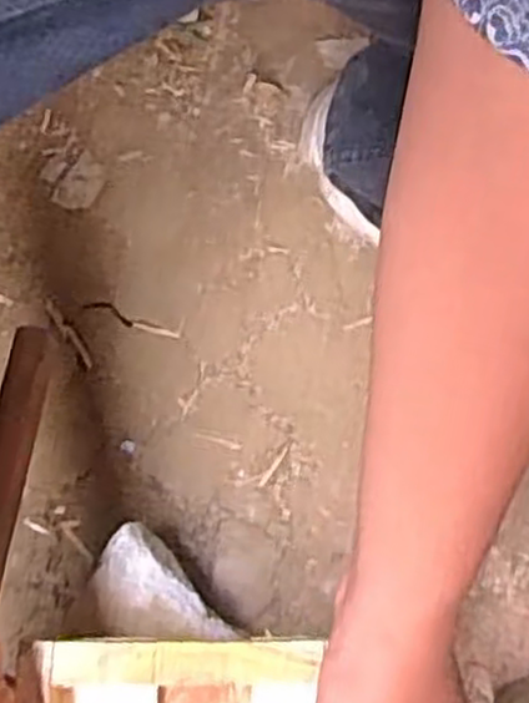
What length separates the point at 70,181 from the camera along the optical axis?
0.634m

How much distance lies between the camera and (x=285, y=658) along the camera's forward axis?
0.419m

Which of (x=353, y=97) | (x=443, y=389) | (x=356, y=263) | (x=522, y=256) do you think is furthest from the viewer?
(x=356, y=263)

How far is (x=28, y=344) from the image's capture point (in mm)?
472

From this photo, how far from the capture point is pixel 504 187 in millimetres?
263

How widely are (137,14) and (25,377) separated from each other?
0.632ft

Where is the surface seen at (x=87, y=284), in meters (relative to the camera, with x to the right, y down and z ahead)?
(-0.116, -0.044, 0.619)

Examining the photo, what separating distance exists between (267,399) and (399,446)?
275mm

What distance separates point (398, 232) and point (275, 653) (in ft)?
0.712

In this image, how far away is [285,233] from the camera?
0.624 metres

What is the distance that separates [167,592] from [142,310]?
7.70 inches

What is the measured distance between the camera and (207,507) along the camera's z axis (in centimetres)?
58.2

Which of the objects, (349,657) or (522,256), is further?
(349,657)

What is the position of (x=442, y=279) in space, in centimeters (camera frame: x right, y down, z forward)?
(5.5, -2.2, 28.6)

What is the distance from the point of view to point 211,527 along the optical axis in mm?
579

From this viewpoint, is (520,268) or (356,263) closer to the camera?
(520,268)

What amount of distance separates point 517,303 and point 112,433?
0.364m

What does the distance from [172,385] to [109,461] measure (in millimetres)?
62

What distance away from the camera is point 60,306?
0.614 meters

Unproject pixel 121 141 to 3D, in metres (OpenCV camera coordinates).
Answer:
(-0.097, -0.143, 0.641)

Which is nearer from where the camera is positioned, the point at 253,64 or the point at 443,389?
the point at 443,389

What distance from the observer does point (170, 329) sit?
0.609 metres

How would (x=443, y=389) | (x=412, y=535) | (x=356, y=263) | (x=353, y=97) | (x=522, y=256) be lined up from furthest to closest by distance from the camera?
(x=356, y=263), (x=353, y=97), (x=412, y=535), (x=443, y=389), (x=522, y=256)
